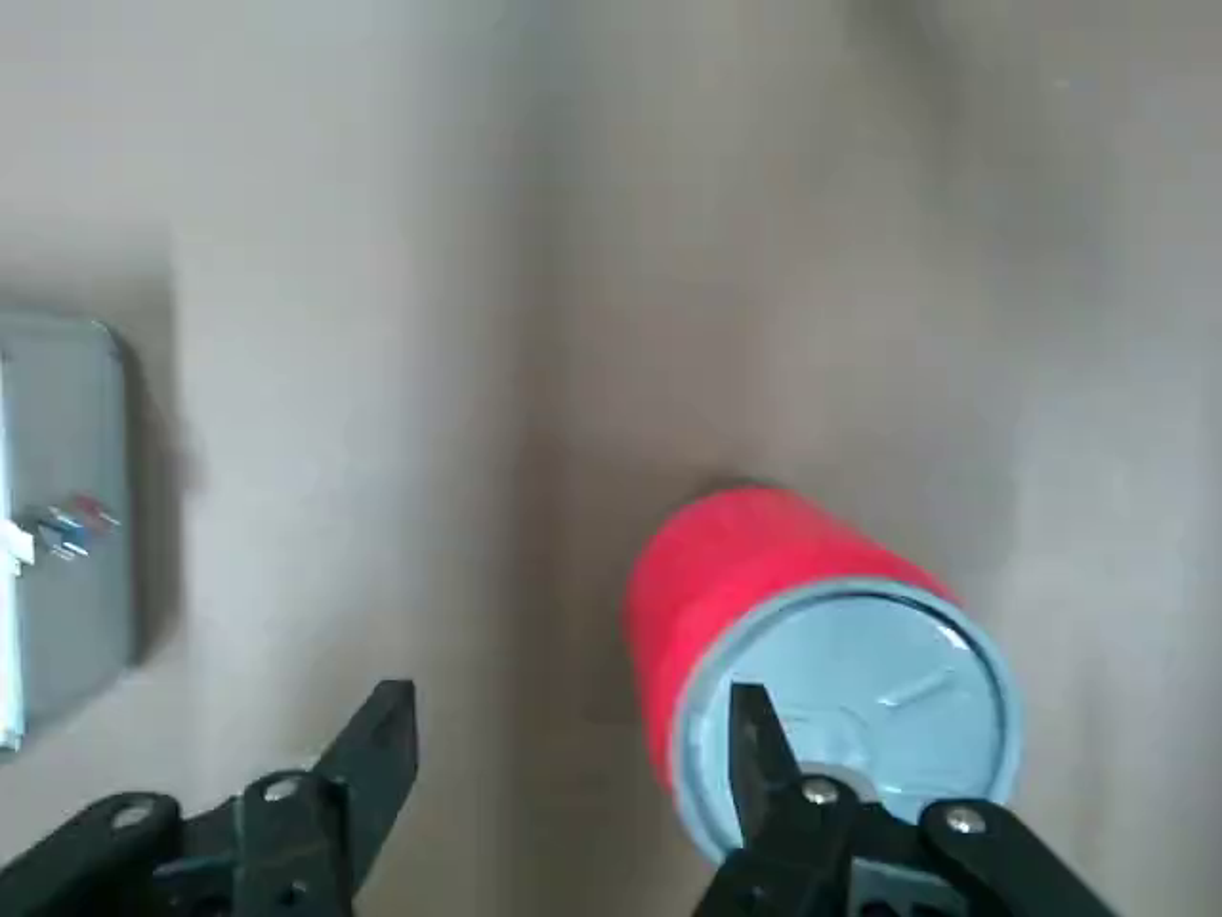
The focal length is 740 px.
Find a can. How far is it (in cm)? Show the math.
Pixel: (753, 587)
Edge pixels: (638, 691), (973, 623)
Size in the image = sqrt((973 - 638)^2 + (691 - 623)^2) = 342 px
Physical size ≈ 17.0 cm
Distance from the camera = focal length * physical size / size in the image = 740 * 17.0 / 342 = 36.8 cm
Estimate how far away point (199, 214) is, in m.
0.497
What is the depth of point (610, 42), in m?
0.495
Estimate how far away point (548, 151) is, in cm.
50.2
